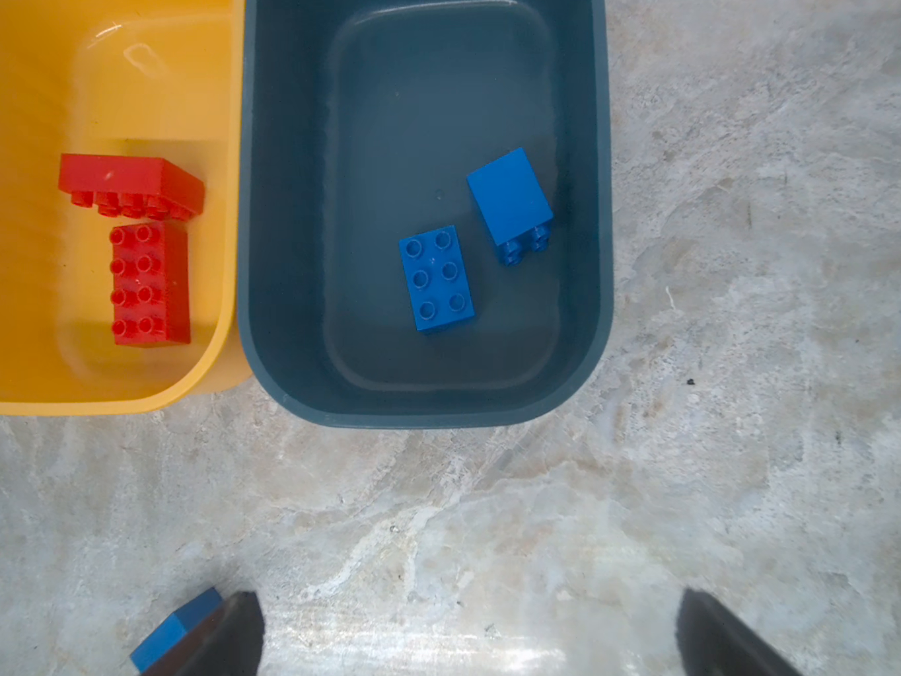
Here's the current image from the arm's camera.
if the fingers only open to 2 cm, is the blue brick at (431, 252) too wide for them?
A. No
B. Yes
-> B
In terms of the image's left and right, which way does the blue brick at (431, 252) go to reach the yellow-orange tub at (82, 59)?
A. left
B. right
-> A
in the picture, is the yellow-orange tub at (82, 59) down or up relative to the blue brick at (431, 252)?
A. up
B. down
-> A
